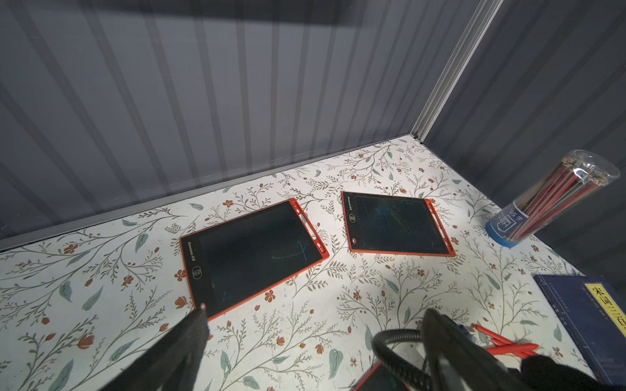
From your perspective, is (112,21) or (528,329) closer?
(112,21)

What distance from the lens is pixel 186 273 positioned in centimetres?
34.4

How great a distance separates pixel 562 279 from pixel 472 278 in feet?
0.620

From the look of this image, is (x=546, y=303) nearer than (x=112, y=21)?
No

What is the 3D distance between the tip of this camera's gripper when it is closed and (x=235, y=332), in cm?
26.9

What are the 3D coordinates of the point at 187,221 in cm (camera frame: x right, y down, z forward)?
(-22.7, 4.6, 40.0)

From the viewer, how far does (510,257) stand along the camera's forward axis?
0.465 metres

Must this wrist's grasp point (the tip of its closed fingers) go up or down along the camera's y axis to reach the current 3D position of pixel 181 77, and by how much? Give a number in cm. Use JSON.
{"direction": "up", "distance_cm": 21.6}

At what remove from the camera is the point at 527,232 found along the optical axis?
446 mm

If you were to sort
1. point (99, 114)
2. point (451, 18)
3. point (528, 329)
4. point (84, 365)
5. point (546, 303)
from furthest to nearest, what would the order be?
point (451, 18)
point (546, 303)
point (528, 329)
point (99, 114)
point (84, 365)

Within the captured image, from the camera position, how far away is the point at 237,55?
34.8cm

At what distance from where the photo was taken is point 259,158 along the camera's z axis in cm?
51.2

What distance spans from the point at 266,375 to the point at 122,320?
20.5 centimetres

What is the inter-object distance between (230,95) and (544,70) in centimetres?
66.7

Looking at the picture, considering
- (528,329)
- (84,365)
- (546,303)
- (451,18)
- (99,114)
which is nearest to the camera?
(84,365)

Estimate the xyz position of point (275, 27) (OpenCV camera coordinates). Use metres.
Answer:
(-0.059, -0.248, 0.348)

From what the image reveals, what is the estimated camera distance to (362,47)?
1.467 feet

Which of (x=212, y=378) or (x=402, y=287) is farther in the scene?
(x=402, y=287)

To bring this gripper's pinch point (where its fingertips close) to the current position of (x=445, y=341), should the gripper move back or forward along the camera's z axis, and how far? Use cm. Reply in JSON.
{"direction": "back", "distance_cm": 1.7}

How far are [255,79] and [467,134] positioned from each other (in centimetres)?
61.7

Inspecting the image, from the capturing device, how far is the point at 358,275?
1.268 ft

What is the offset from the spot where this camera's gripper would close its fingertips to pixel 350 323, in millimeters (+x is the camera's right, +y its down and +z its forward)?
(58, 134, 240)

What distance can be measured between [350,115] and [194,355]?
55.9 centimetres

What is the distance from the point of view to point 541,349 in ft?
1.165

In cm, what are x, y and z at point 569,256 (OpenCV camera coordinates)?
(61.2, 14.0, 52.3)

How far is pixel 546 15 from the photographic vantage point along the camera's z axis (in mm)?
461

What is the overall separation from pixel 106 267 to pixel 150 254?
0.056 metres
